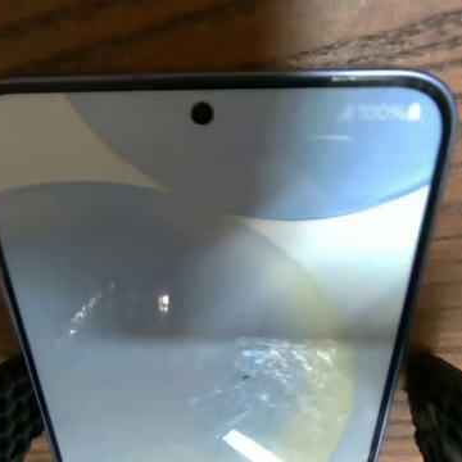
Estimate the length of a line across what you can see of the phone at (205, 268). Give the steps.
Actual span ≈ 8.2 cm
Edges: (1, 273), (422, 264)
Span in the image = sqrt((422 - 1)^2 + (273 - 264)^2) = 421 px
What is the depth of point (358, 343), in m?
0.09
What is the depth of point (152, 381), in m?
0.09
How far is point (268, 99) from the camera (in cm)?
6.6
